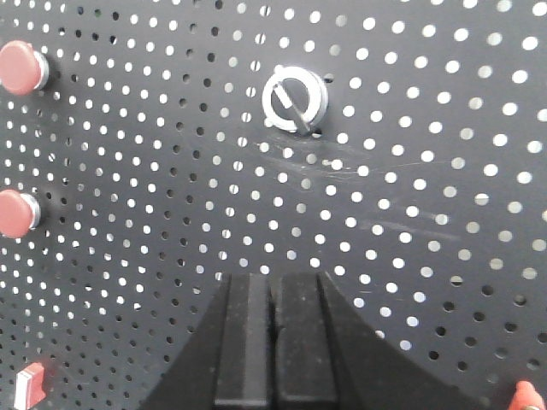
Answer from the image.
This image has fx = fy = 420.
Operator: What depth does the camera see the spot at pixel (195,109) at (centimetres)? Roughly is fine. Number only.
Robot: 29
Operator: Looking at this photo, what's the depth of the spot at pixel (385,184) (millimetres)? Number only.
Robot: 253
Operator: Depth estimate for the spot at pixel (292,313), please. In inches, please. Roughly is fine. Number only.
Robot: 4
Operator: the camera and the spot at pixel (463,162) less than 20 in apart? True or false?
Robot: true
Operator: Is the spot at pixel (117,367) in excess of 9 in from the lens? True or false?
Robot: true
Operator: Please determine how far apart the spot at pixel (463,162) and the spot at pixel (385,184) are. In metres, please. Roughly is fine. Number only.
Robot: 0.04
